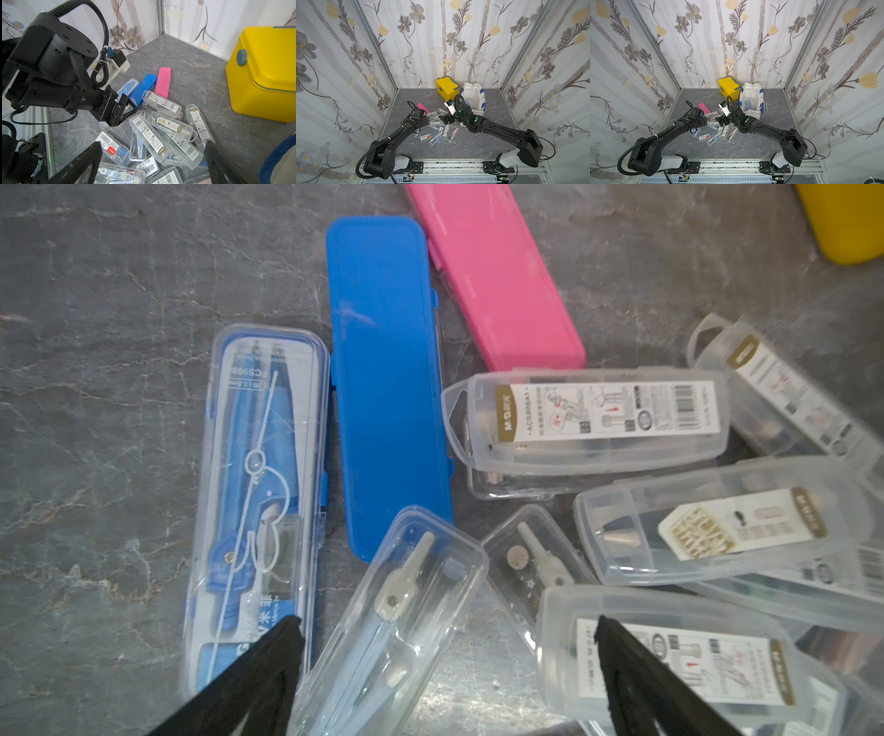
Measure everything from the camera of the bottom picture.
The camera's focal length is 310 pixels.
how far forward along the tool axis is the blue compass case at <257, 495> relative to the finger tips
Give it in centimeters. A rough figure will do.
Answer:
5
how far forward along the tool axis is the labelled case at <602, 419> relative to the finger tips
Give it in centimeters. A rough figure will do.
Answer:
6
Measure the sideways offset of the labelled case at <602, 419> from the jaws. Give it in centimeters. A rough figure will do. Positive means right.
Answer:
+7
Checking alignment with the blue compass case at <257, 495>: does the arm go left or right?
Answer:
left
